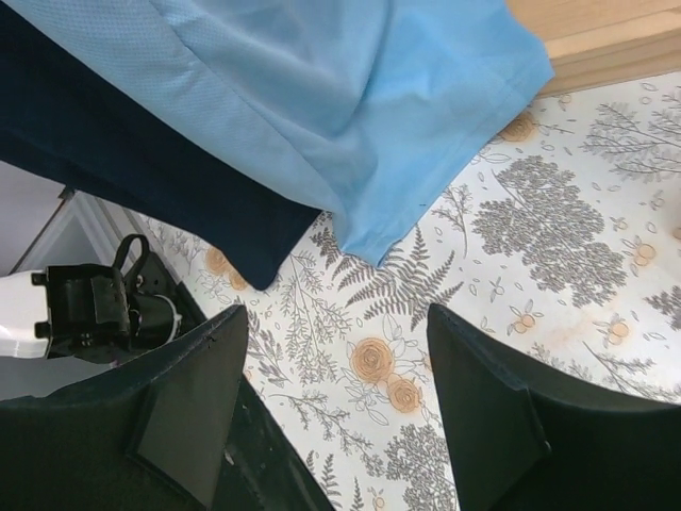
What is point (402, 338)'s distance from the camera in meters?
0.366

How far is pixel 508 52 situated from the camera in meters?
0.310

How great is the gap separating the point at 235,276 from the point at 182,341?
0.362 metres

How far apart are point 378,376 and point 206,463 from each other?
0.277m

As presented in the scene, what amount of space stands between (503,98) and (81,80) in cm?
29.2

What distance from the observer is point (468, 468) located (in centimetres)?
10.2

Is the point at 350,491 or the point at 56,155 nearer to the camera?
the point at 56,155

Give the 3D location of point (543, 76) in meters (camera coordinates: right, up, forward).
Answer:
(0.145, 0.132, 0.297)

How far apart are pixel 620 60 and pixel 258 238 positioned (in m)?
0.328

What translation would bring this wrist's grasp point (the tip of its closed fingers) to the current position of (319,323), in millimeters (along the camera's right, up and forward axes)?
(-19, -41, 255)

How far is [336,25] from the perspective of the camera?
31.6 cm

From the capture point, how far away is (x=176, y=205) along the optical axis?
323 millimetres

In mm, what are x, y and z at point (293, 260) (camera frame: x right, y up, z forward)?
(-49, 0, 430)

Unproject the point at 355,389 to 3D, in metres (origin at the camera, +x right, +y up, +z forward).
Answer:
(0.013, -0.116, 0.375)

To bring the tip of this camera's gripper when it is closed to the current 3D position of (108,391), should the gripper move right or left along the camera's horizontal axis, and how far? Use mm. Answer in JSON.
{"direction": "left", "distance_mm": 39}

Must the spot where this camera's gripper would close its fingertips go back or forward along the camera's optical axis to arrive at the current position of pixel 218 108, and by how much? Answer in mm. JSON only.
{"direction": "forward", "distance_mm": 97}

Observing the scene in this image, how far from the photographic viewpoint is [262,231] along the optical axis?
16.15 inches

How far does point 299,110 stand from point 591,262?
24.4cm

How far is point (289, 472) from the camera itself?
389mm

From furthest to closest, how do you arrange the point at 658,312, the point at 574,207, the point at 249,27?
the point at 574,207, the point at 658,312, the point at 249,27

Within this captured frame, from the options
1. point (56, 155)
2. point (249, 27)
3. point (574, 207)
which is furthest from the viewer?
point (574, 207)

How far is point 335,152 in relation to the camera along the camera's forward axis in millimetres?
328

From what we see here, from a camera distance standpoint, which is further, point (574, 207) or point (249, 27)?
point (574, 207)

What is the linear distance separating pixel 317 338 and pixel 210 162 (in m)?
0.187

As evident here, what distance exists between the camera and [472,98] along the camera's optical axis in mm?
328

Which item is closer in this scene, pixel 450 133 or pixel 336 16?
pixel 336 16

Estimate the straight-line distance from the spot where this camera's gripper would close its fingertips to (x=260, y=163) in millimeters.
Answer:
167
